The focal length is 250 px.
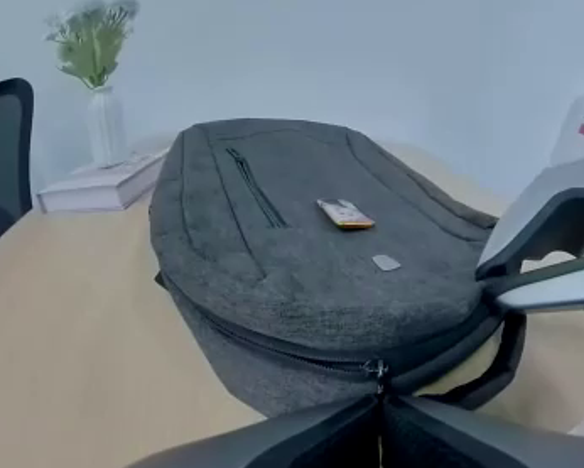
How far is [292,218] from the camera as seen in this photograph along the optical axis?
0.236 m

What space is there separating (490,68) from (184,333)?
1.313 m

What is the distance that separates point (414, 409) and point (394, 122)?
1.050m

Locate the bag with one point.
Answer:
(287, 257)

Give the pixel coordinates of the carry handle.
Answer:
(508, 357)

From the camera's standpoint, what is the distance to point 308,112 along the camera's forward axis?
90.6 centimetres

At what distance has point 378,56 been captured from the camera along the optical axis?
0.805 metres

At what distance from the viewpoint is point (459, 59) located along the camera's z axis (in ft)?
2.574

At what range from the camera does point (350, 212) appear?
0.816ft

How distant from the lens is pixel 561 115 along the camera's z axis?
83.4 centimetres

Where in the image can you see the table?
(16, 357)

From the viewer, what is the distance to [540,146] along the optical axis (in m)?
0.936

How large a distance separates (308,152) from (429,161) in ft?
1.848

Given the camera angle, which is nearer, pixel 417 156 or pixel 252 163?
pixel 252 163

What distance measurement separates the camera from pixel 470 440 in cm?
4.4

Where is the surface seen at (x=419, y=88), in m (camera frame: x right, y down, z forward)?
(0.447, -0.583, 0.853)

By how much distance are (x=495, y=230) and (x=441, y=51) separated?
1047 millimetres

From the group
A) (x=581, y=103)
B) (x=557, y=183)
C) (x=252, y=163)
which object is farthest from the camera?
(x=581, y=103)

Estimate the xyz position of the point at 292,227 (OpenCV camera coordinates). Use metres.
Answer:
(0.001, -0.006, 0.225)

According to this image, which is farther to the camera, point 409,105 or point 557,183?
point 409,105
